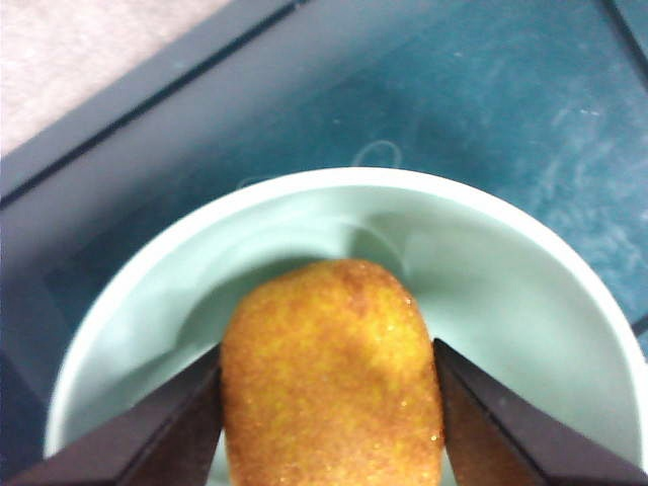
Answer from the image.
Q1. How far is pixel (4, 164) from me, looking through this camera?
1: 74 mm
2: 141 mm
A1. 2

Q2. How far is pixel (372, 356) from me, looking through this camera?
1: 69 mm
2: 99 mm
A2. 2

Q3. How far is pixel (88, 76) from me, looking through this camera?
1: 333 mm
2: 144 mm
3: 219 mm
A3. 2

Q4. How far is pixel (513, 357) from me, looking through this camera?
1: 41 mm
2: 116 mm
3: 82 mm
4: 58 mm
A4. 2

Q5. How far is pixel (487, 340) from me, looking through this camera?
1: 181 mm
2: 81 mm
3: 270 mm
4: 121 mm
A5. 4

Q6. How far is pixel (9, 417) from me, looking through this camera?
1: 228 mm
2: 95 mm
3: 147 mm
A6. 3

